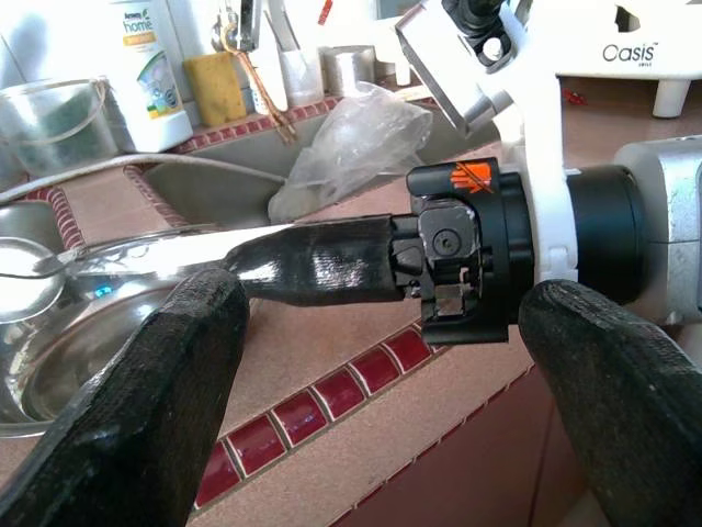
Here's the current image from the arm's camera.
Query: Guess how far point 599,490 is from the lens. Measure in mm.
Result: 72 mm.
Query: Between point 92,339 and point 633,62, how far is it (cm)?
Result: 49.6 cm.
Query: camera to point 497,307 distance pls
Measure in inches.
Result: 5.1 in.
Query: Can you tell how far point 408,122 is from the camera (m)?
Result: 0.547 m.
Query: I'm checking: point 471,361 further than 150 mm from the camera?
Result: Yes.
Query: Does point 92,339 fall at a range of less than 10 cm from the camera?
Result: No.
